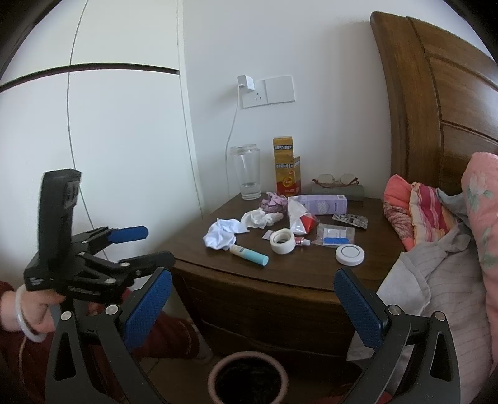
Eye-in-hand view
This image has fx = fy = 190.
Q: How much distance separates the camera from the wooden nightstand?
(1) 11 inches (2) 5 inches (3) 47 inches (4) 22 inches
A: (1) 11 inches
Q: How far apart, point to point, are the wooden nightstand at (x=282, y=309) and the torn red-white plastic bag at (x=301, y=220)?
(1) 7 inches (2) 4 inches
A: (1) 7 inches
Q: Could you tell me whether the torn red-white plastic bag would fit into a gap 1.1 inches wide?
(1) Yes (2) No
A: (2) No
